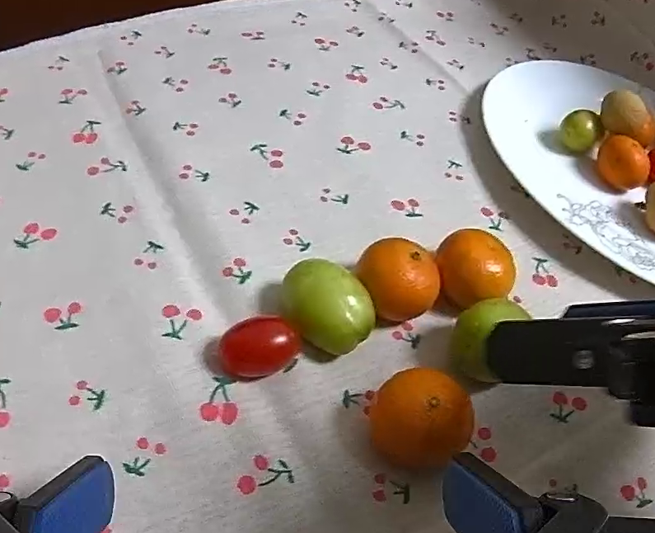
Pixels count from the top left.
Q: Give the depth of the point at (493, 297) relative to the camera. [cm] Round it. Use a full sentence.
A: The z-distance from the camera to the point at (493, 297) is 21 cm.
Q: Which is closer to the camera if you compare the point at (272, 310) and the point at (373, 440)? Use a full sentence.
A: Between the point at (272, 310) and the point at (373, 440), the one that comes first in depth is the point at (373, 440).
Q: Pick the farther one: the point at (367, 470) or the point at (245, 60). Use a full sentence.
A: Of the point at (367, 470) and the point at (245, 60), the one with the larger depth is the point at (245, 60).
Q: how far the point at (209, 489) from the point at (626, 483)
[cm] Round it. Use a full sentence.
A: The straight-line distance between the point at (209, 489) and the point at (626, 483) is 15 cm.
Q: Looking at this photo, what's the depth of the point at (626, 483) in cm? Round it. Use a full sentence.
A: Measured from the camera, the point at (626, 483) is 19 cm away.
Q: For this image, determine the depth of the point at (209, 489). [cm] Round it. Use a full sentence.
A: The image puts the point at (209, 489) at a depth of 17 cm.
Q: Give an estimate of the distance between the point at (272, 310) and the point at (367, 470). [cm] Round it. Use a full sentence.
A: Measured in 3D, the distance from the point at (272, 310) to the point at (367, 470) is 7 cm.
